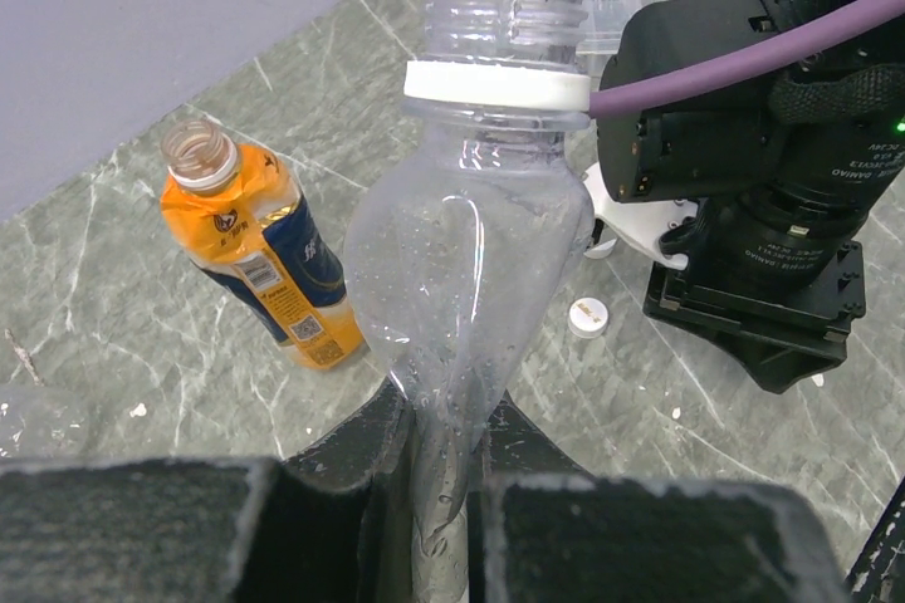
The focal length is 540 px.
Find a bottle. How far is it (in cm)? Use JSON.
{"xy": [231, 201], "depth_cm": 25.8}
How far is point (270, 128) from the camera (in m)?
0.55
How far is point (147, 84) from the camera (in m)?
0.54
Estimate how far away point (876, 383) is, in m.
0.38
